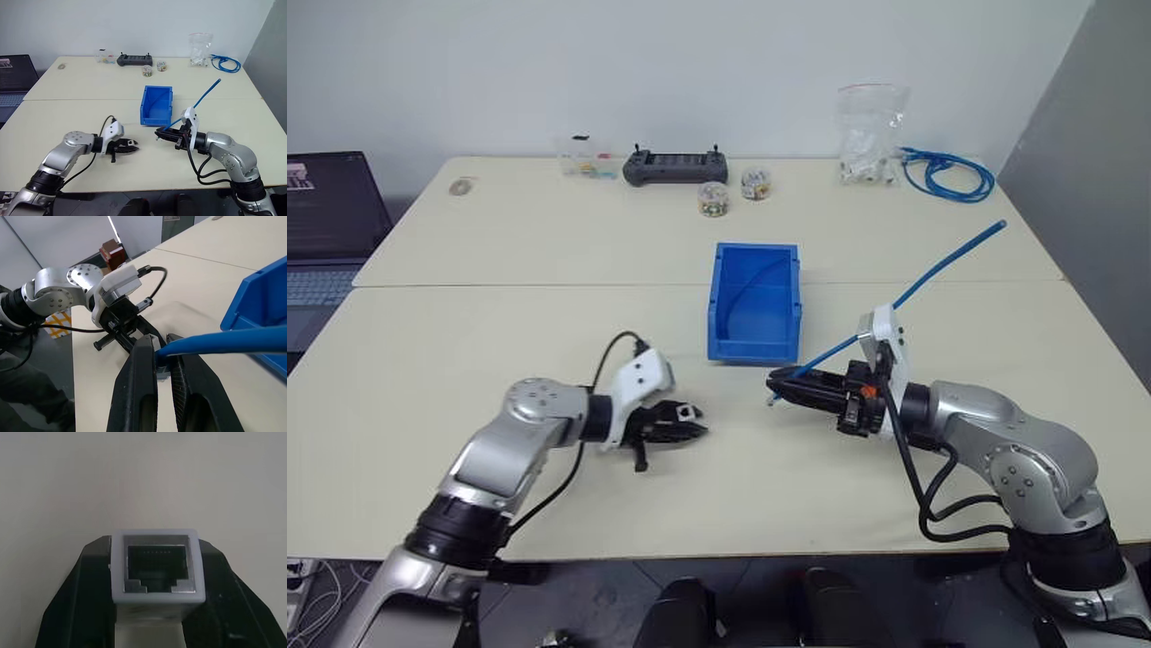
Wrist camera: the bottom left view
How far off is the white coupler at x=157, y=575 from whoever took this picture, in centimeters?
7.3 cm, roughly.
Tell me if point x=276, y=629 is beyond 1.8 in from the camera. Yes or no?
Yes.
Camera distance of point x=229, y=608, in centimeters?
Estimated at 6.7 cm.
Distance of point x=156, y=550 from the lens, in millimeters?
76 mm or so.
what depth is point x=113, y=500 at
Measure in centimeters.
12.2 cm or so.
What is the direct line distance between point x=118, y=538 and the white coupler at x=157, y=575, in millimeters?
Close to 14 mm.
